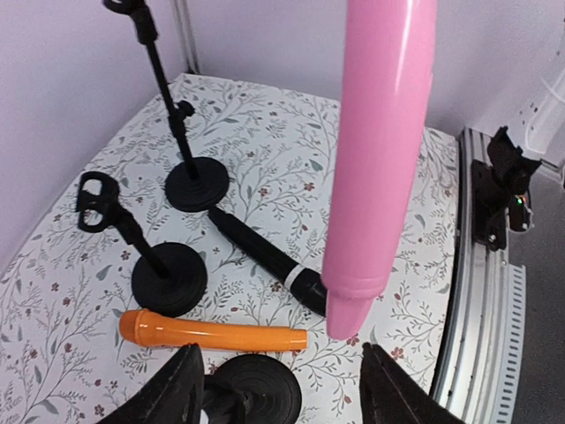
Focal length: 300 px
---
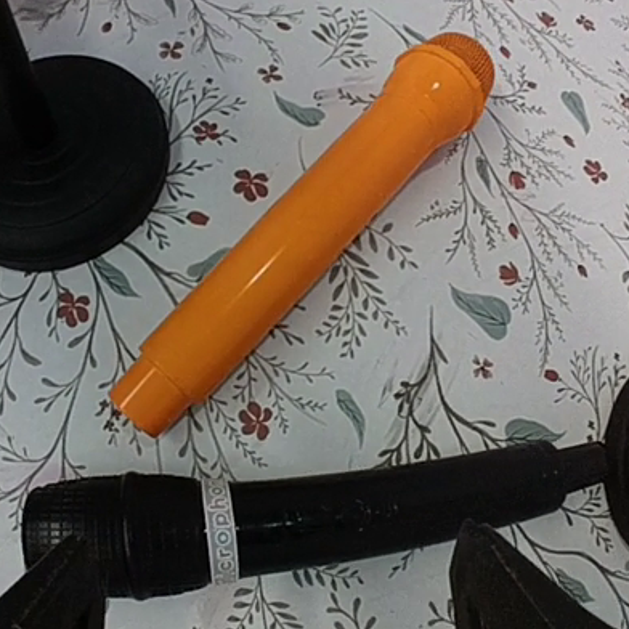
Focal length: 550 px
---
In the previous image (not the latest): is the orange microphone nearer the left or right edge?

Left.

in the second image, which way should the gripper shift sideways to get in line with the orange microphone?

Right.

